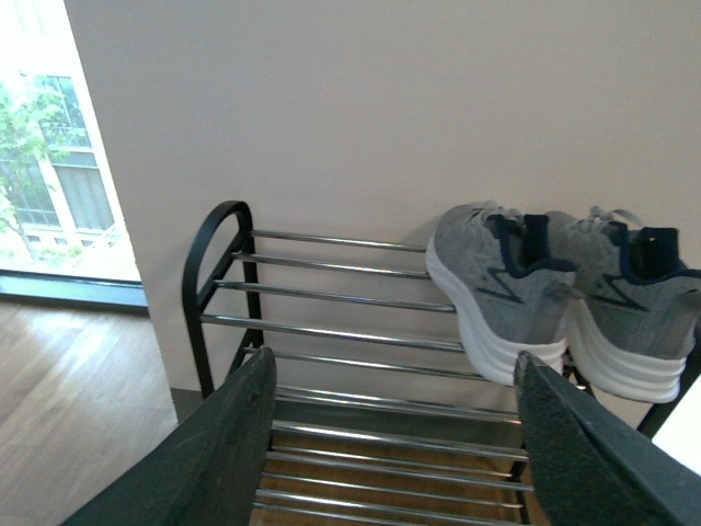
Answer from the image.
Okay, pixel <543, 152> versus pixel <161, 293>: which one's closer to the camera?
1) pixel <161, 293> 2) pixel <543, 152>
2
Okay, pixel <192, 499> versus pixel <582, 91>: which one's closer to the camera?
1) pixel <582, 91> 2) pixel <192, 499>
2
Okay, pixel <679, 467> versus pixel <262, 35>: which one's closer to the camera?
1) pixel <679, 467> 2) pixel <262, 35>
1
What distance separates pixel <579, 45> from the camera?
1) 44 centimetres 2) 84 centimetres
1
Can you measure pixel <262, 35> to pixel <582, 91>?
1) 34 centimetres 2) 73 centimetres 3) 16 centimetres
1
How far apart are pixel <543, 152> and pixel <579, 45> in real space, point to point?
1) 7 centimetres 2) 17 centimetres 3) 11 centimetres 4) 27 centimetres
3
